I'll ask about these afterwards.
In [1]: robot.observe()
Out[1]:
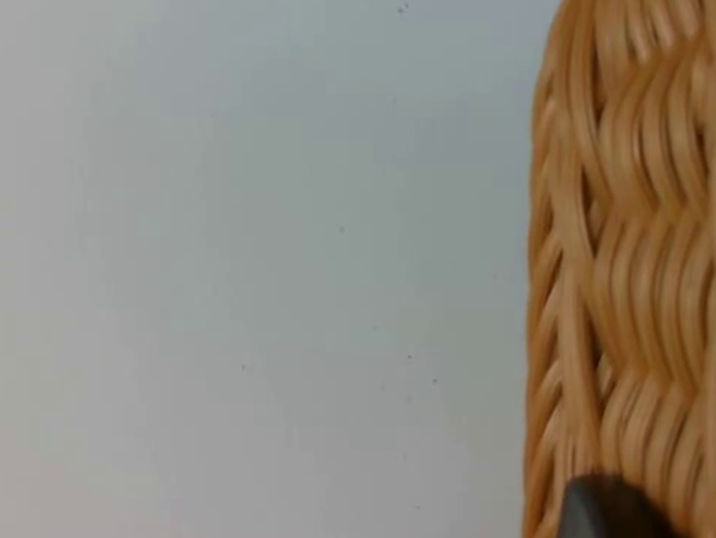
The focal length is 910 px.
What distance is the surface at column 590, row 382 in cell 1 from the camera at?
Maybe 4.6 in.
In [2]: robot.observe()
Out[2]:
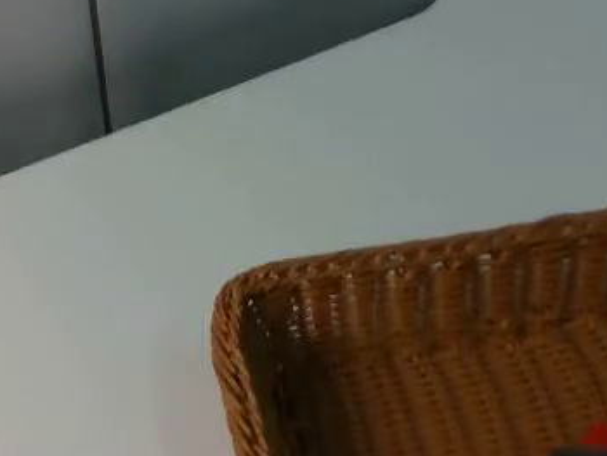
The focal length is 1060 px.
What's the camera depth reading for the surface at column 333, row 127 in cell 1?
The depth is 12.0 in.
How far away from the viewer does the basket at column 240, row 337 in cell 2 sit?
Its depth is about 20.8 in.
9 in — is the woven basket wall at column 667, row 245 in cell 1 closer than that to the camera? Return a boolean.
true
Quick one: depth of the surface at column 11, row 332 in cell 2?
I'd say 23.5 in.
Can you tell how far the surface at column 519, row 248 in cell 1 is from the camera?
The camera is 12.5 in from the surface at column 519, row 248 in cell 1.
